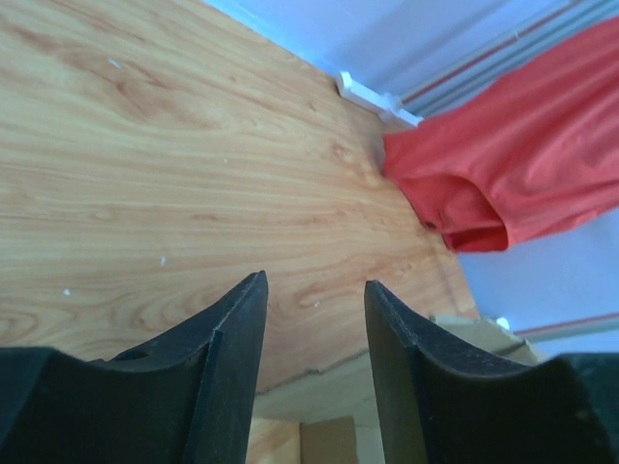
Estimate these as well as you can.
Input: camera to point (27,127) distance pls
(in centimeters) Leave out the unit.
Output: 22.8
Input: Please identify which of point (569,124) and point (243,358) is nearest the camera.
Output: point (243,358)
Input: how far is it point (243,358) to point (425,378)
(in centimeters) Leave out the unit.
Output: 5.8
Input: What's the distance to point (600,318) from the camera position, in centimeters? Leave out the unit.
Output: 56.0
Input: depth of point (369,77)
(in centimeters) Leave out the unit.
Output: 70.9
